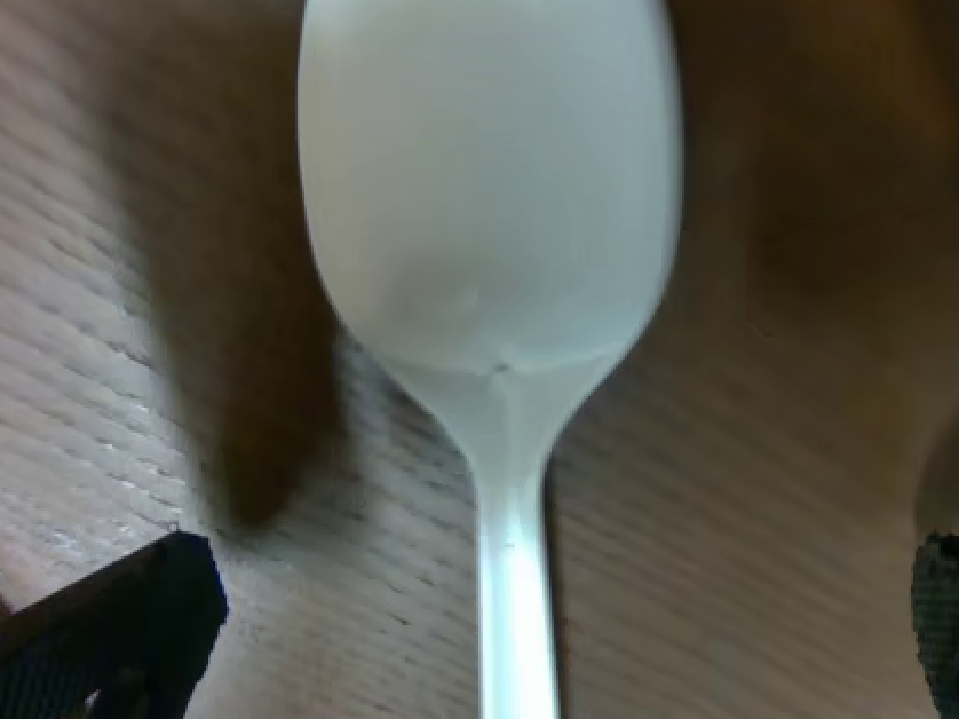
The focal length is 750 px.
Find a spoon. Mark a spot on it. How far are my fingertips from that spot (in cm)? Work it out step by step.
Where the fingertips would meet: pixel (549, 577), depth ≈ 9.5 cm
Spoon: pixel (488, 88), depth ≈ 7.1 cm
Forward = object depth - fingertip depth = 7.1 - 9.5 = -2.4 cm
Right of the fingertips ≈ -0.6 cm
Down from the fingertips ≈ -5.5 cm
Distance = √(forward² + right² + down²) = √((-2.4)² + (-0.6)² + (-5.5)²) = 6.0 cm
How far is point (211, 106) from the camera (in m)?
0.072
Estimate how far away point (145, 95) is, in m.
0.072
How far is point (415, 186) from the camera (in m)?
0.076
